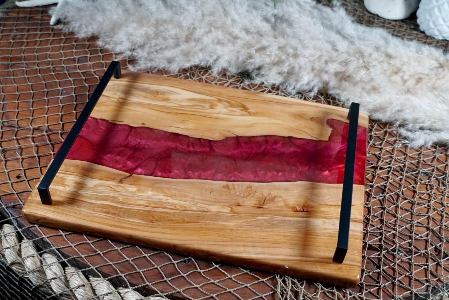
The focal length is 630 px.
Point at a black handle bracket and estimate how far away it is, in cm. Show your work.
Location: (347, 185)
Edges: (340, 262), (355, 103)
Apparent size = √((355 - 340)² + (262 - 103)²) = 160 px
Actual size ≈ 19.7 cm
Distance = focal length · actual size / apparent size = 630 · 19.7 / 160 = 77.6 cm
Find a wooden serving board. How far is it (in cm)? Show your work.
Location: (214, 176)
Edges: (68, 157), (362, 197)
Apparent size = √((362 - 68)² + (197 - 157)²) = 297 px
Actual size ≈ 40.0 cm
Distance = focal length · actual size / apparent size = 630 · 40.0 / 297 = 84.8 cm
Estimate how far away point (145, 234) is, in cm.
78.9
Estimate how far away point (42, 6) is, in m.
1.159
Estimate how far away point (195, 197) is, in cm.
82.7
